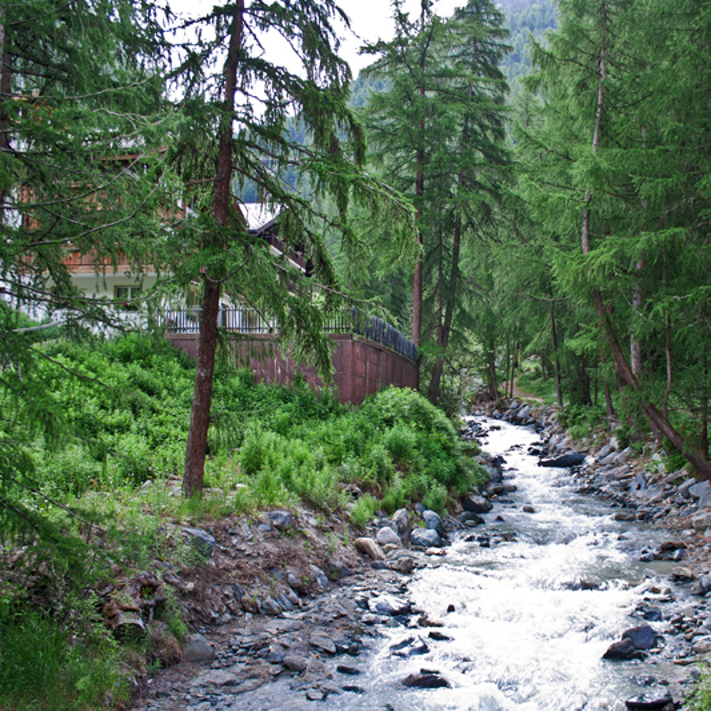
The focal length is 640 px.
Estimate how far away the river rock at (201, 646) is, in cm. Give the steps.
Opposite edges: (182, 653), (216, 653)
Actual size ≈ 35.3 cm
Size in pixels = 216 - 182 = 34 px
Distance = focal length · actual size / size in pixels = 640 · 35.3 / 34 = 664.5 cm
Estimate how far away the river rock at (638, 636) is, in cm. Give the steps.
Opposite edges: (621, 636), (656, 636)
Actual size ≈ 40.3 cm
Size in pixels = 656 - 621 = 35 px
Distance = focal length · actual size / size in pixels = 640 · 40.3 / 35 = 736.9 cm
